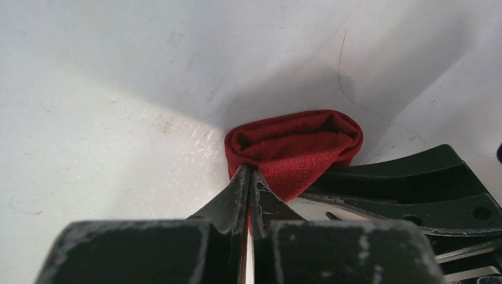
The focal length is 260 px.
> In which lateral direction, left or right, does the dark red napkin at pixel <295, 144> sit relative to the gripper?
right
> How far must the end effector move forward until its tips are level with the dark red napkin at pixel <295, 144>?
1.6 centimeters
